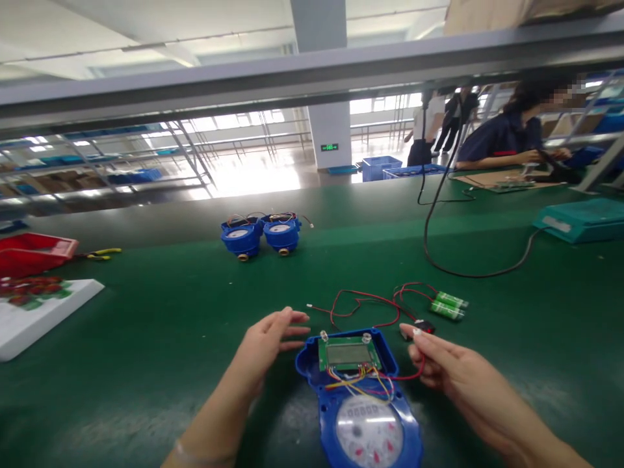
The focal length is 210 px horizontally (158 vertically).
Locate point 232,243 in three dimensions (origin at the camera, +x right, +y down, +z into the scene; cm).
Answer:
(-20.2, 3.2, 54.0)

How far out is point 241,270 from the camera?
0.547 metres

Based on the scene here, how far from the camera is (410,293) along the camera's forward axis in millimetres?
392

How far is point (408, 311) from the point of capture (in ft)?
1.197

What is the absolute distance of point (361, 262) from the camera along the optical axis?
512 mm

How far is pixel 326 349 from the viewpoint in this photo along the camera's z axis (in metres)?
0.241

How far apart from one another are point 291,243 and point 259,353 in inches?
13.61

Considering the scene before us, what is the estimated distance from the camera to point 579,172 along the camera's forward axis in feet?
2.522

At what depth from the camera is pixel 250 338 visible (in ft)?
0.863

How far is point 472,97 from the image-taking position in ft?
12.474

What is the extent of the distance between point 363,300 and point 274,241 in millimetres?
276

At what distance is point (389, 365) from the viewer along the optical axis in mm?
223

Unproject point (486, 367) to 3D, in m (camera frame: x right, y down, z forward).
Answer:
(0.175, 0.179, 0.203)

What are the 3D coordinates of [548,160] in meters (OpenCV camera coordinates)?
(0.950, -0.395, 0.803)
